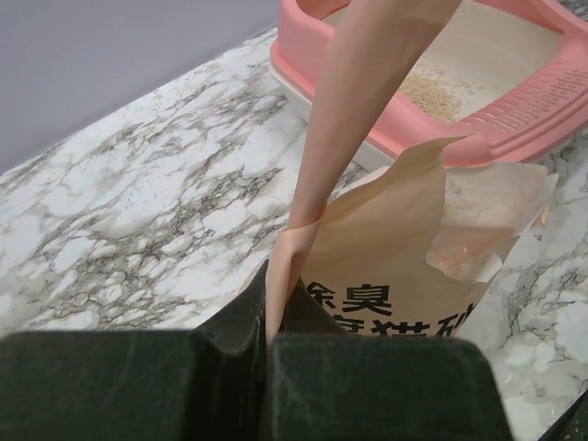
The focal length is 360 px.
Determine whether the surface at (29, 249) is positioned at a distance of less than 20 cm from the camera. no
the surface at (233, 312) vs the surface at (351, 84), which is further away surface at (233, 312)
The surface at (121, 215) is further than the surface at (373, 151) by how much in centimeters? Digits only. 11.8
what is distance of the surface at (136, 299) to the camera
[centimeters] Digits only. 40.7
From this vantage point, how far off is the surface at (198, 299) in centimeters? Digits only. 39.3
